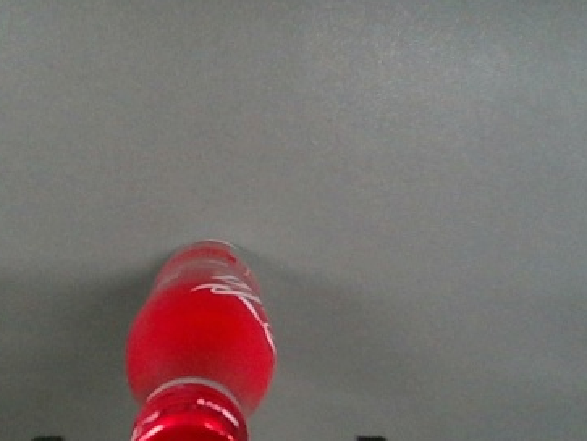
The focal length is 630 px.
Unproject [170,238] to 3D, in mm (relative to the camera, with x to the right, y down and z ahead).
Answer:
(-63, 9, 315)

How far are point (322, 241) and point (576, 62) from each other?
160 mm

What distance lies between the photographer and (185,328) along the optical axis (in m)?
0.19

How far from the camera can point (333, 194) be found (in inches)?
12.78

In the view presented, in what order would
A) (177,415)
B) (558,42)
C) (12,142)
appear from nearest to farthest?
(177,415)
(12,142)
(558,42)

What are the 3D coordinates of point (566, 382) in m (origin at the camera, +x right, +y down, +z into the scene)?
(0.151, 0.090, 0.355)

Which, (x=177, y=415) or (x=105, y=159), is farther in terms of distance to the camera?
(x=105, y=159)

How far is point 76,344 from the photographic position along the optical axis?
0.31 meters

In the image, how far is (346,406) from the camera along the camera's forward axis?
338mm

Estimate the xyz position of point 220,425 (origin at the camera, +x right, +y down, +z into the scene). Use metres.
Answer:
(-0.016, 0.046, 0.138)

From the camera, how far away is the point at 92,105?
0.30 m

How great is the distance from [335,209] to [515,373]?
0.14 metres

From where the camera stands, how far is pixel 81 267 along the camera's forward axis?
311 mm

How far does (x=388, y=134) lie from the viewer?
32.5 cm

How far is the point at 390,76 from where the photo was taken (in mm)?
322

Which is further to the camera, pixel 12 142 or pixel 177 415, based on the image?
pixel 12 142

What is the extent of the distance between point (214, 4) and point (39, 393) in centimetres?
21.9

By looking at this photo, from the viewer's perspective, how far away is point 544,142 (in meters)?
0.34

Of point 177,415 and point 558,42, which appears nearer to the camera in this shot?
point 177,415

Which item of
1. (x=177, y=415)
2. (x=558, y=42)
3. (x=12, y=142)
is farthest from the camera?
(x=558, y=42)

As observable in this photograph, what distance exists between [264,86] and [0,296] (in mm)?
172

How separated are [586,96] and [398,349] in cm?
16.5

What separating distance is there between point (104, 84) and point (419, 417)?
243 mm
